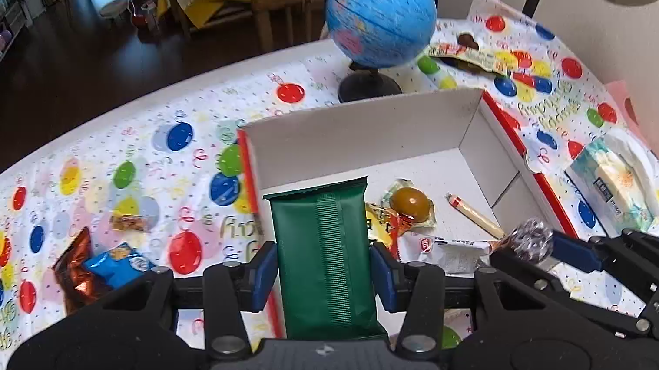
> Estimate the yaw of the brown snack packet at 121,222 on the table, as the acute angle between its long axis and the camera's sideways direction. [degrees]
roughly 5°
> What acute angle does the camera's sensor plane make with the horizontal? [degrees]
roughly 32°
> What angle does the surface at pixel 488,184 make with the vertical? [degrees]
roughly 1°
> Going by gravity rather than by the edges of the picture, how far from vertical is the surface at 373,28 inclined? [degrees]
roughly 14°
